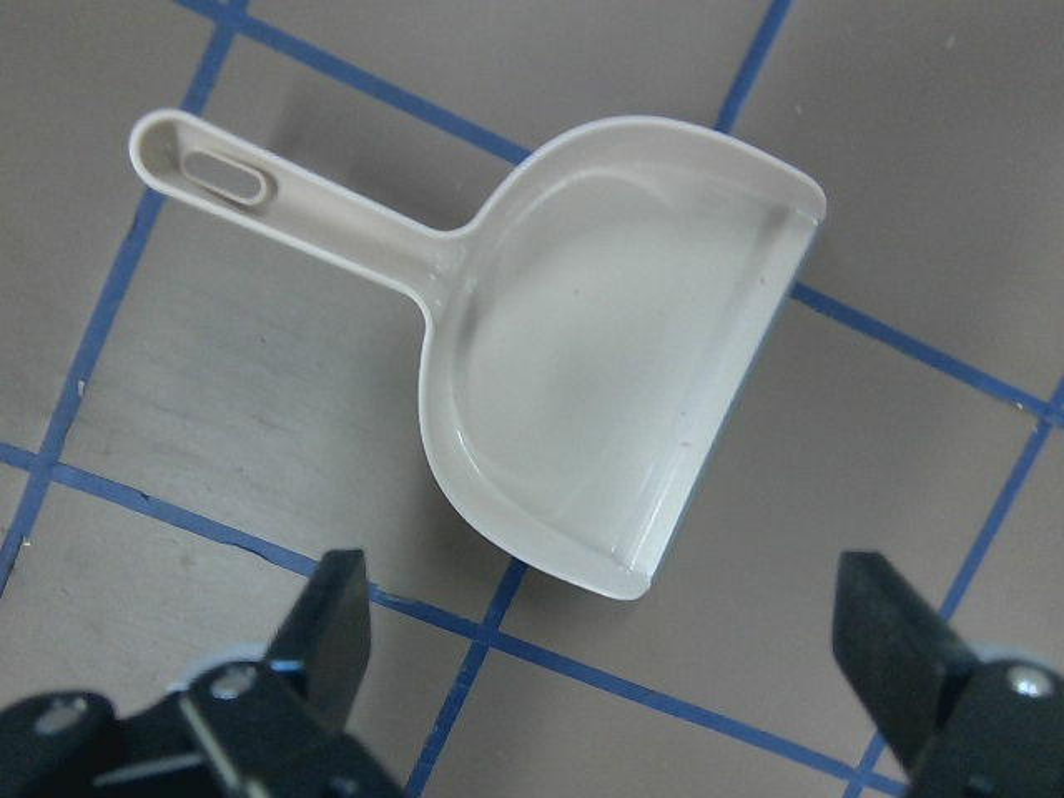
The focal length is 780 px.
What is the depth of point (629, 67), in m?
0.376
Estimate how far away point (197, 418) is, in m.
0.377
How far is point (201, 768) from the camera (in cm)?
8.9
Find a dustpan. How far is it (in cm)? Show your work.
Location: (615, 401)
Edge pixels: (141, 119), (732, 399)
Size in the image = sqrt((732 - 141)^2 + (399 - 119)^2) = 654 px
Actual size: about 31.0 cm
Depth = focal length * actual size / size in the image = 780 * 31.0 / 654 = 37.0 cm
